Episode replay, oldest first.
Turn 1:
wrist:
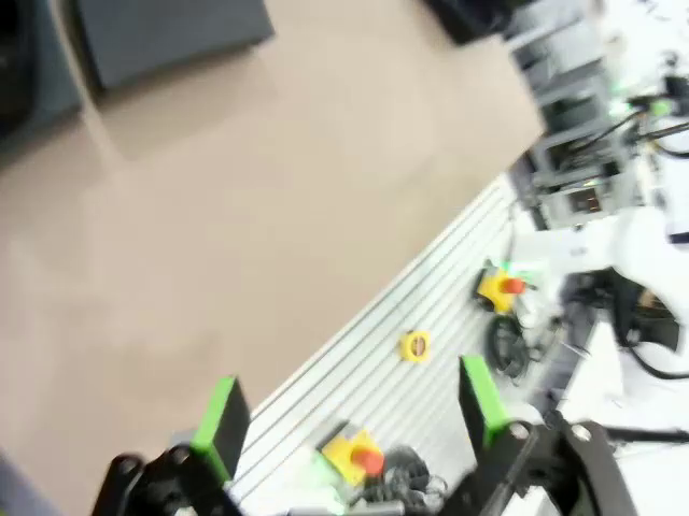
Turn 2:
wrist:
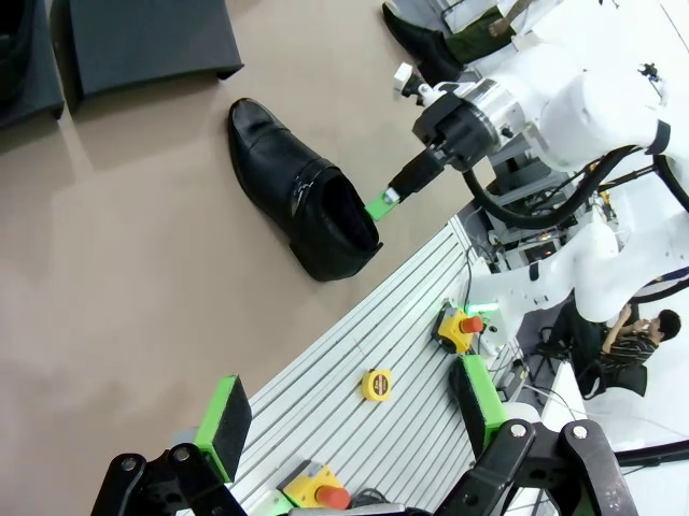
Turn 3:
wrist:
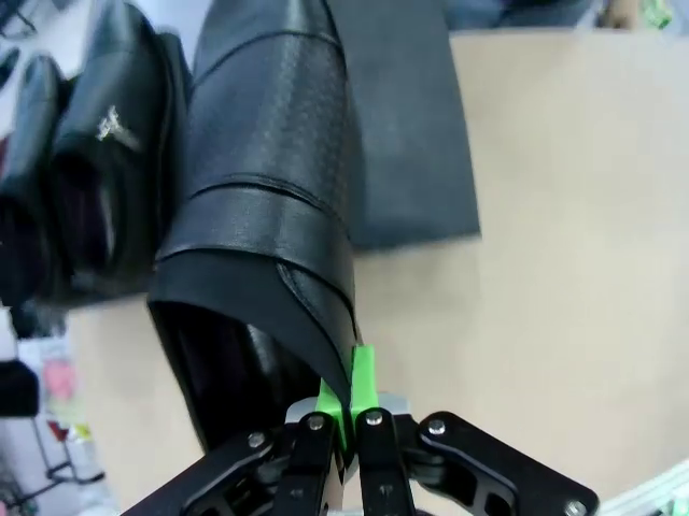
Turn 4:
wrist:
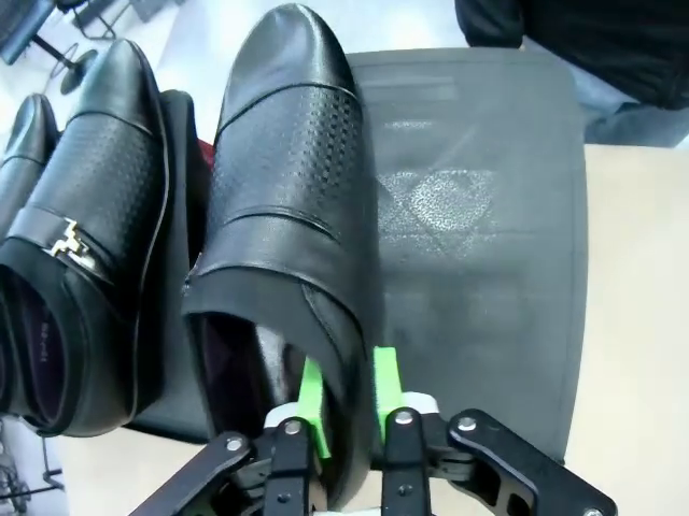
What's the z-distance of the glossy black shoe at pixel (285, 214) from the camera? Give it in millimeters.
139mm
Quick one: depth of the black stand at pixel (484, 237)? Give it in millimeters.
201mm
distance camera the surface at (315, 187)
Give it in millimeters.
145mm
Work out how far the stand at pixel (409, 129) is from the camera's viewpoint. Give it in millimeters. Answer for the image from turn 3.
316mm
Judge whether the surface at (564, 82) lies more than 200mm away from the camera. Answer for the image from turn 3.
yes
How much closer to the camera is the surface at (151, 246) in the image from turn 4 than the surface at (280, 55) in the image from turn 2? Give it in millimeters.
356mm
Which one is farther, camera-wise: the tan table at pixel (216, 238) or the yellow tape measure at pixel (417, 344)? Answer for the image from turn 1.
the yellow tape measure
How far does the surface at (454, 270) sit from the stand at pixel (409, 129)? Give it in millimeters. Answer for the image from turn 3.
152mm
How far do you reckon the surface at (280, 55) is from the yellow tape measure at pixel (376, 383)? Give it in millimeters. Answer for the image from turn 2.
604mm
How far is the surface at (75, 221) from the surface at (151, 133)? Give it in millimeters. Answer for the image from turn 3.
96mm
